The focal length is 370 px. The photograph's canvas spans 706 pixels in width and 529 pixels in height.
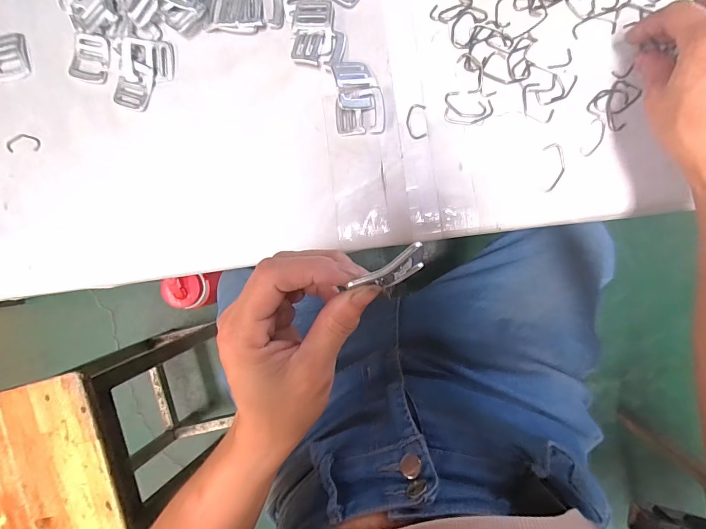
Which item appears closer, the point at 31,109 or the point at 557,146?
the point at 557,146

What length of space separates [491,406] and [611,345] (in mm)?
917

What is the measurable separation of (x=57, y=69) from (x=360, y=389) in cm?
45.2

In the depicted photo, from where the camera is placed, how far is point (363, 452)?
0.308m

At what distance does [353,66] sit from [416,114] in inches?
2.71

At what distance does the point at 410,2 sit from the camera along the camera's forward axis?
324 mm

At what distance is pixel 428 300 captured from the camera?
47.1cm

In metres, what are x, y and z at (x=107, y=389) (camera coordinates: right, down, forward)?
(-0.401, 0.204, 0.610)

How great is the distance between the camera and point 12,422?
57.9 centimetres

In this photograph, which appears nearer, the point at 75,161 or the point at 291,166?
the point at 291,166

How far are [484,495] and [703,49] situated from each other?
0.322 meters

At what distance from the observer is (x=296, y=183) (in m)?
0.348

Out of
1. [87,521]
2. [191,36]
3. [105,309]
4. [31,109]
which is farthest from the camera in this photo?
[105,309]

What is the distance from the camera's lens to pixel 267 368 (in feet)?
0.604

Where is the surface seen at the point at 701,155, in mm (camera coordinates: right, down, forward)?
(208, -65, 223)

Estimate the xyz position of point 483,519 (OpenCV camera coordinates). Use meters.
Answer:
(0.089, 0.174, 0.254)

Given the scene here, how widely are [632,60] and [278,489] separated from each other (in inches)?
19.42

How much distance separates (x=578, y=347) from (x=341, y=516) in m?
0.296

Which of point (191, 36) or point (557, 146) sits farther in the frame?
point (191, 36)

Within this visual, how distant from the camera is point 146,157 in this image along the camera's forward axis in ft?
1.272

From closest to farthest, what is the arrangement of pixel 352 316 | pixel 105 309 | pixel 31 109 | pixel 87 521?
pixel 352 316
pixel 31 109
pixel 87 521
pixel 105 309

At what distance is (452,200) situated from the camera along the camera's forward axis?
32.4 centimetres

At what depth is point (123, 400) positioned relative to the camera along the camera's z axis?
1.237m
